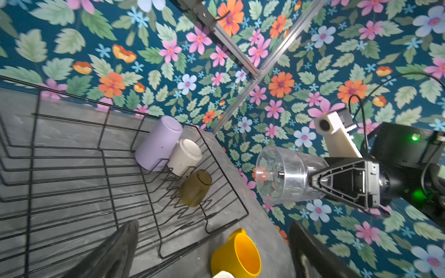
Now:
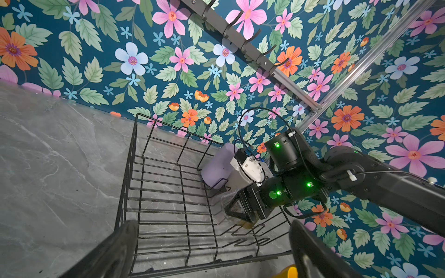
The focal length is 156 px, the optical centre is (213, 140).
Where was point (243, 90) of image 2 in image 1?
[180, 49]
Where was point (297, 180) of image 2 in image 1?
moved
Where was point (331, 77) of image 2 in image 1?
[269, 42]
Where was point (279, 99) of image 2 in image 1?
[221, 64]
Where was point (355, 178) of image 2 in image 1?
moved
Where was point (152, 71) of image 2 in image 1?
[23, 3]
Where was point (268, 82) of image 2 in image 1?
[209, 41]
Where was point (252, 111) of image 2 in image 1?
[194, 77]
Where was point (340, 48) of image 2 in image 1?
[278, 10]
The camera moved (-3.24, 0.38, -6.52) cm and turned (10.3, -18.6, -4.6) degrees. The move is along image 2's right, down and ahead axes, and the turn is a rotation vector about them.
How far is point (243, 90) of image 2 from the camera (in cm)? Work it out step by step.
In image 1: (180, 49)
Lens distortion: small, but non-square pixels can throw off triangulation
Depth ≈ 64.7 cm
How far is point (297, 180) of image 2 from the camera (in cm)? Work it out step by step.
In image 1: it moved, so can't triangulate
Depth ≈ 28.8 cm
